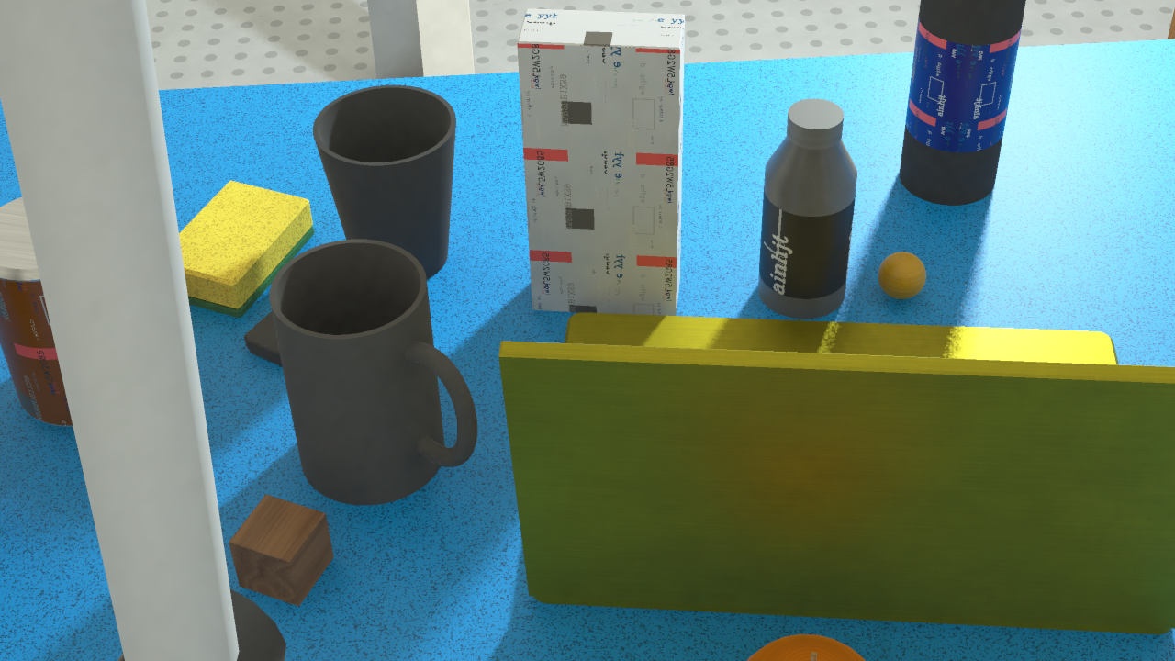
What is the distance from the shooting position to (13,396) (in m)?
0.925

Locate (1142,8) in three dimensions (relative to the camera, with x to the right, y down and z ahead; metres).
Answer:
(0.927, -0.538, 2.786)

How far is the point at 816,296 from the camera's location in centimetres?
94.9

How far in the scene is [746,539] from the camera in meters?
0.743

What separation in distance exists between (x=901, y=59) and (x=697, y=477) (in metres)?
0.551

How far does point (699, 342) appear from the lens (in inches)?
36.51

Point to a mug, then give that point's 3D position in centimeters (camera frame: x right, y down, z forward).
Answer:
(366, 376), at (-10.6, 2.2, 79.9)

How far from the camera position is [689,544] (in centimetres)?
75.1

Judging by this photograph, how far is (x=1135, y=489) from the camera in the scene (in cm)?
69.0

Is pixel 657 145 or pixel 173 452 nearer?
pixel 173 452

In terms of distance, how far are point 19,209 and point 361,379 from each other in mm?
219

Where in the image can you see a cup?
(397, 187)

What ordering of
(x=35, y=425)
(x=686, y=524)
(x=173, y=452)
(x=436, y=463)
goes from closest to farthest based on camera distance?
(x=173, y=452) < (x=686, y=524) < (x=436, y=463) < (x=35, y=425)

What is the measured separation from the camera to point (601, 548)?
759mm

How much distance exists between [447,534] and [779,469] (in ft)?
0.695

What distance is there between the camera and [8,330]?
2.826 ft

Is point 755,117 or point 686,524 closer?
point 686,524

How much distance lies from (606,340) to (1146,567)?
0.322m

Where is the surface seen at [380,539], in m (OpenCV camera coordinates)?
(-0.104, 0.105, 0.839)
